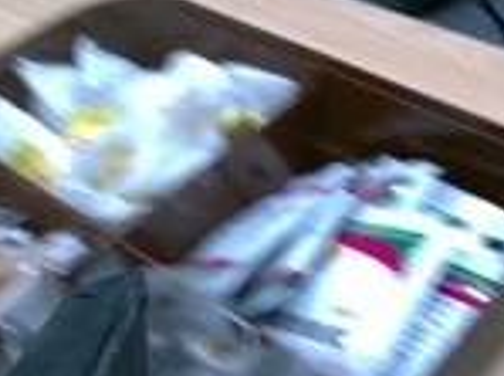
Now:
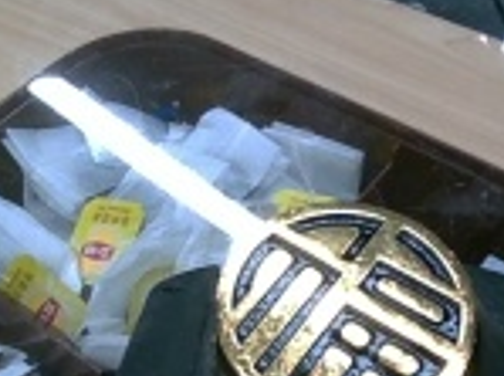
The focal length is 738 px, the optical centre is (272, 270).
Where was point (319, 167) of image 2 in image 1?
[260, 93]
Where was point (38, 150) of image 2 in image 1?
[40, 75]
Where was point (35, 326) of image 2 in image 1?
[27, 185]
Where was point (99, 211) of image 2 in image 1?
[87, 117]
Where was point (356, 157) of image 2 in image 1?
[292, 86]
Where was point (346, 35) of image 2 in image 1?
[315, 24]
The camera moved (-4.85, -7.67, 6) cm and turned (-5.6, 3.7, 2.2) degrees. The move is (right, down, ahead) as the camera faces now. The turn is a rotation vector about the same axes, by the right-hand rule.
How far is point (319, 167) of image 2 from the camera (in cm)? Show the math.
Same point in image 1: (260, 93)
Lens distortion: small
With the camera's turn undone = (260, 93) rotated by (5.6, -3.7, -2.2) degrees = (203, 15)
Parallax in y = 15 − 167 = -152 px
Pixels from centre = 15 − 270 = -255 px
Depth = (focal length × move down − pixels from centre × move ahead) ÷ parallax = (738 × (-7.67) − (-255) × 6) ÷ (-152) = (-5660.46 − (-1530)) ÷ (-152) = -4130.46 ÷ (-152) = 27.2 cm
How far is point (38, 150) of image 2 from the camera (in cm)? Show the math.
Same point in image 1: (40, 75)
Lens distortion: small
With the camera's turn undone = (40, 75) rotated by (5.6, -3.7, -2.2) degrees = (-31, 0)
Parallax in y = 0 − 150 = -150 px
Pixels from centre = 0 − 270 = -270 px
Depth = (focal length × move down − pixels from centre × move ahead) ÷ parallax = (738 × (-7.67) − (-270) × 6) ÷ (-150) = (-5660.46 − (-1620)) ÷ (-150) = -4040.46 ÷ (-150) = 26.9 cm
